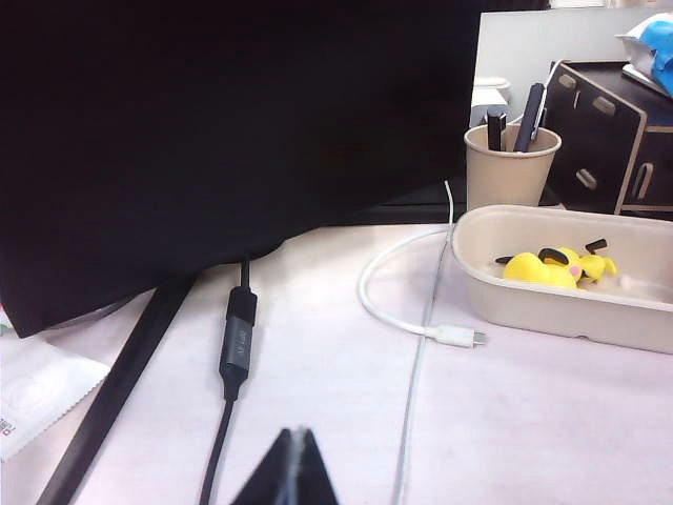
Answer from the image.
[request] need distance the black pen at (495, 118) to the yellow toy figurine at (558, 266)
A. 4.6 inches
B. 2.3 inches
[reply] A
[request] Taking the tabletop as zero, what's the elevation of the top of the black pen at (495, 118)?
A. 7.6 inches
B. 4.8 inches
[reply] B
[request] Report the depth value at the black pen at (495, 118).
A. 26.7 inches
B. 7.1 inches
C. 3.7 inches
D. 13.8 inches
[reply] D
